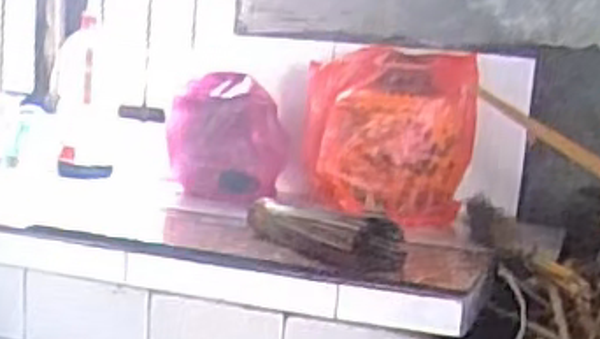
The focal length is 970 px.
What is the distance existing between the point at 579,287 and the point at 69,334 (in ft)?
2.351

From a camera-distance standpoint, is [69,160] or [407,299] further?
[69,160]

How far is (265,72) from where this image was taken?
1.907 metres

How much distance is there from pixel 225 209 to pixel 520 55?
0.578m

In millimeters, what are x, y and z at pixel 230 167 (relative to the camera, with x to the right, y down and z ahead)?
(-118, -3, 1667)

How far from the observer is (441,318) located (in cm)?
118.2

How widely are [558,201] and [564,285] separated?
384 millimetres

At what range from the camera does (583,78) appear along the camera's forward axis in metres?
1.665

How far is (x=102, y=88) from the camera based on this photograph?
1857mm

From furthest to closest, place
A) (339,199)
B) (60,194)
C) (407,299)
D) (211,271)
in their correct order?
(60,194)
(339,199)
(211,271)
(407,299)

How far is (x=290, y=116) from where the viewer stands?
176.5 cm

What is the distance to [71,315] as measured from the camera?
4.590 ft

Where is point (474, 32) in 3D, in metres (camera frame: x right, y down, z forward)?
(0.304, -0.238, 1.711)

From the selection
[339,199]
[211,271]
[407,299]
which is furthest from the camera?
[339,199]

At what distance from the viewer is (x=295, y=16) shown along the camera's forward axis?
6.053ft

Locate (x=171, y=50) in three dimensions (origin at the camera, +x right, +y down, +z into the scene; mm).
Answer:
(-261, -240, 1999)

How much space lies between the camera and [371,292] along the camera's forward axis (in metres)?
1.223

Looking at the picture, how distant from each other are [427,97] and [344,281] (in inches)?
18.42

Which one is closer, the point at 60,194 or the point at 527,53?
the point at 527,53

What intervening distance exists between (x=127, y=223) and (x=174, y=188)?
0.351 feet

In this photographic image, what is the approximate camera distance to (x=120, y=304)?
4.499ft

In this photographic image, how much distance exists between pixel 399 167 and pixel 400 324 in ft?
1.258

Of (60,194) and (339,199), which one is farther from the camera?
(60,194)
